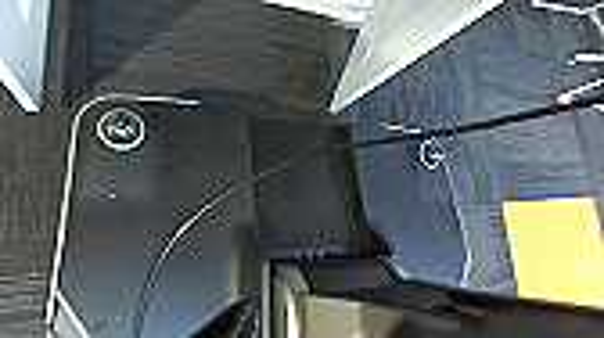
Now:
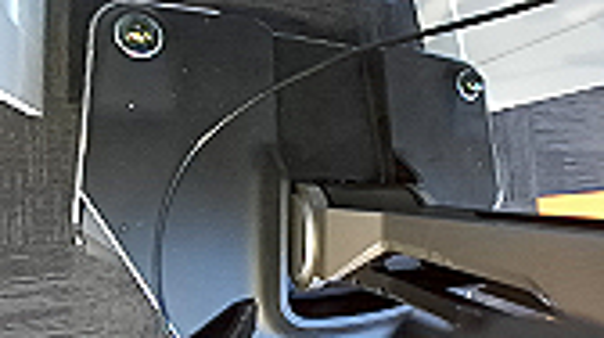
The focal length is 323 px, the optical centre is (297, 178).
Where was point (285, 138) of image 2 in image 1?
[264, 216]
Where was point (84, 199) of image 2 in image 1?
[59, 299]
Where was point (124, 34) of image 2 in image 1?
[106, 128]
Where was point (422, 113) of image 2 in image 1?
[390, 184]
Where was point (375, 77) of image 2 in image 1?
[345, 152]
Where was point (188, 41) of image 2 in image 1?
[169, 131]
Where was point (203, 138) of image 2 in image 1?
[182, 228]
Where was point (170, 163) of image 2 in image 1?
[149, 255]
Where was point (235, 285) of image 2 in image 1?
out of view
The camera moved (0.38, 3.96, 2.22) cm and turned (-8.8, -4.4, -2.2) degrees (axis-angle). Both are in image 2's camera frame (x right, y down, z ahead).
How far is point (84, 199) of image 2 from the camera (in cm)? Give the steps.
Match in image 1: (59, 299)
Lens distortion: small
Corrected for the turn = (59, 299) rotated by (8.8, 4.4, 2.2) degrees = (101, 233)
Shift in y = 233 - 199 = 34 px
Pixels from centre = 233 - 178 = 55 px
Depth = (focal length · move down - pixels from centre · move ahead) / shift = (323 · 3.96 - 55 · 2.22) / 34 = (1279.08 - 122.1) / 34 = 1156.98 / 34 = 34.0 cm
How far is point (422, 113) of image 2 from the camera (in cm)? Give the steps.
Match in image 1: (390, 184)
Lens distortion: small
Corrected for the turn = (390, 184) rotated by (8.8, 4.4, 2.2) degrees = (419, 138)
Shift in y = 138 - 113 = 25 px
Pixels from centre = 138 - 178 = -40 px
Depth = (focal length · move down - pixels from centre · move ahead) / shift = (323 · 3.96 - (-40) · 2.22) / 25 = (1279.08 - (-88.8)) / 25 = 1367.88 / 25 = 54.7 cm
